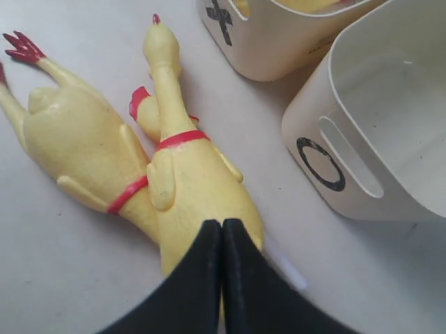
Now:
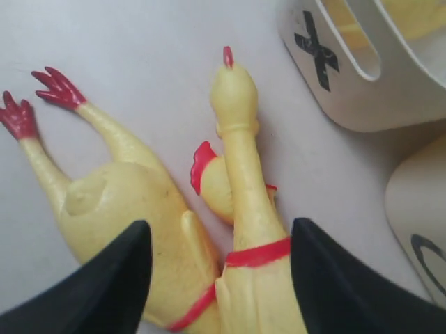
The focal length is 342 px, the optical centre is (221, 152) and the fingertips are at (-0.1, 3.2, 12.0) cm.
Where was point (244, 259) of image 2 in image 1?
[165, 144]
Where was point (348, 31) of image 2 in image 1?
out of view
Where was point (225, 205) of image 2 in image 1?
[156, 125]
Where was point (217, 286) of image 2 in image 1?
[147, 169]
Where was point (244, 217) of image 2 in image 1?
[166, 120]
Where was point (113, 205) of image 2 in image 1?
[64, 105]
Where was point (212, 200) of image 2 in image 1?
[146, 124]
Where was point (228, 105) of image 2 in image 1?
[155, 48]
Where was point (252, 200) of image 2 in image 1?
[172, 107]
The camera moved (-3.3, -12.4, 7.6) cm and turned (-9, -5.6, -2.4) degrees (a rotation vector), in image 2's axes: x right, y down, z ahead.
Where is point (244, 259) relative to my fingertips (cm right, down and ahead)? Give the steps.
Match in image 1: (165, 144)
Lens distortion: small
With the camera's turn undone = (165, 144) rotated by (9, 5.6, 2.4) degrees = (200, 88)
Disparity in y = 88 - 259 = -171 px
Pixels from centre = 88 - 152 = -64 px
Depth = (focal length * move down - pixels from centre * move ahead) / disparity = (342 * (-12.4) - (-64) * 7.6) / (-171) = (-4240.8 - (-486.4)) / (-171) = -3754.4 / (-171) = 22.0 cm
Right of the camera = (x - centre x) * depth / focal length = (244 - 221) * 22.0 / 342 = 1.5 cm
Down from the camera = (y - centre y) * depth / focal length = (259 - 152) * 22.0 / 342 = 6.9 cm
Offset = (right, down, depth) - fingertips = (1.5, 6.9, 22.0) - (-0.1, 3.2, 12.0) = (1.6, 3.7, 10.0) cm
Between the fingers? no
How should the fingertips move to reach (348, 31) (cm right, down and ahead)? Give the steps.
Match in image 1: out of view, so can't triangulate
Depth ≈ 22.5 cm
Right of the camera ≈ 8.2 cm
Down from the camera ≈ -7.9 cm
Offset = (right, down, depth) - fingertips = (8.2, -7.9, 22.5) - (-0.1, 3.2, 12.0) = (8.3, -11.1, 10.5) cm
Between the fingers? no
